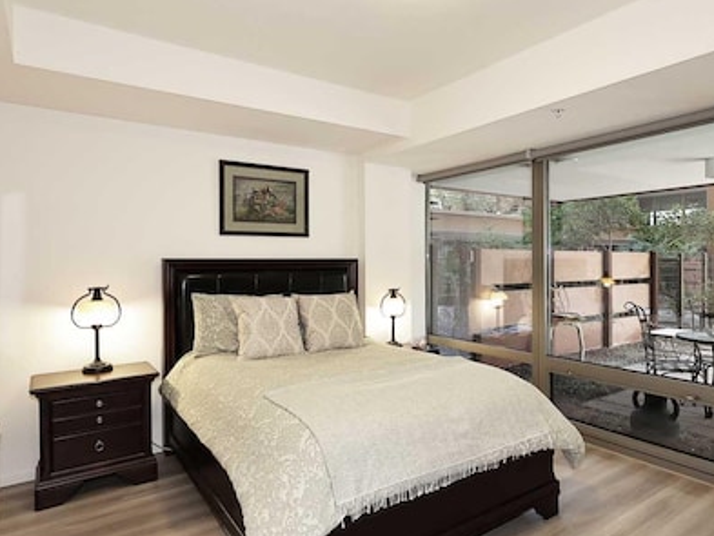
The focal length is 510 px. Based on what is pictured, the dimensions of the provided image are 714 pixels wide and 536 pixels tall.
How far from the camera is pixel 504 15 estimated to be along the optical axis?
8.48ft

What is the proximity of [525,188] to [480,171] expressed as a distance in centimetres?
50

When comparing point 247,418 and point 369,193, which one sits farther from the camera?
point 369,193

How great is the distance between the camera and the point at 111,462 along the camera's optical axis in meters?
3.13

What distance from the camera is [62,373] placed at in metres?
3.32

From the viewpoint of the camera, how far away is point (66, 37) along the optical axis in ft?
8.83

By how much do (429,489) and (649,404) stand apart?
2201 mm

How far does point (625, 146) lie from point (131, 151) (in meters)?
3.47

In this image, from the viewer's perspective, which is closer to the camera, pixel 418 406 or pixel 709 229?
pixel 418 406

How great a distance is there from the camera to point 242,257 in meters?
4.11

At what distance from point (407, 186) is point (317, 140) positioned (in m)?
1.17

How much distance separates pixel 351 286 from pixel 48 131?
8.18 feet

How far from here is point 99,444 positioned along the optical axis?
3102 mm

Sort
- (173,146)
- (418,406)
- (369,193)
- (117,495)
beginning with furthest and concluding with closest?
1. (369,193)
2. (173,146)
3. (117,495)
4. (418,406)

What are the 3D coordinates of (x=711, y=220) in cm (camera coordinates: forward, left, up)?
(307, -222, 30)

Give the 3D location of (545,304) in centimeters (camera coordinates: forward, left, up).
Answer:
(397, -151, -29)

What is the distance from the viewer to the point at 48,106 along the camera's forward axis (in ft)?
10.8

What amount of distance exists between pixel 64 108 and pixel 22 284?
3.79ft

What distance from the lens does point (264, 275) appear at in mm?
4034

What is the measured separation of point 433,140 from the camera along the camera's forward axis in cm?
376

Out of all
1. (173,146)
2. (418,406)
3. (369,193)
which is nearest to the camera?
(418,406)

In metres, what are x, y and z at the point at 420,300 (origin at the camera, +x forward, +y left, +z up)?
(5.08, -0.65, -0.33)

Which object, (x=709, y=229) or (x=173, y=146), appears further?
(x=173, y=146)
